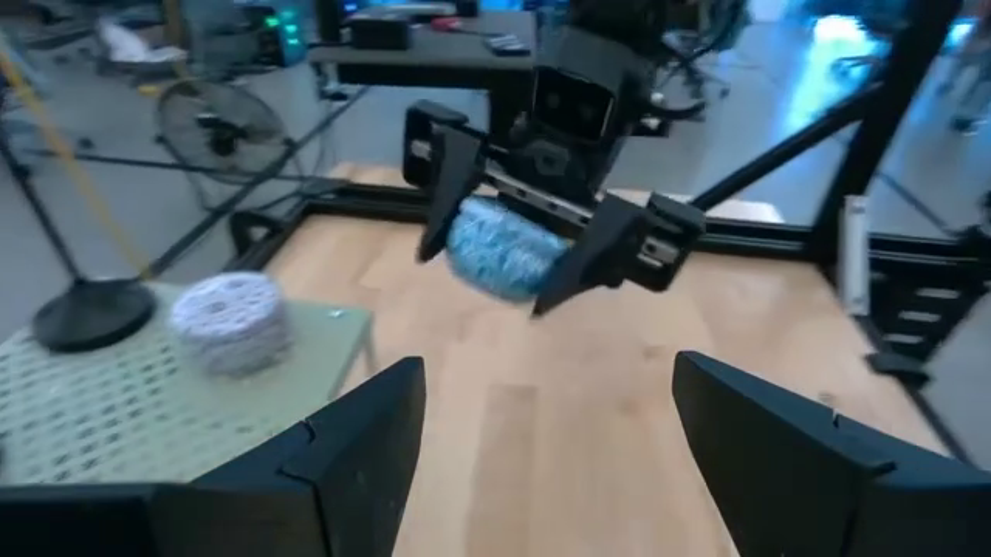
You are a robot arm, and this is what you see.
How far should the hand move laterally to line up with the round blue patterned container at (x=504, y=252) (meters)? left 0.009
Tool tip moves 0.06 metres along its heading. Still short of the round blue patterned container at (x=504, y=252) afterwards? Yes
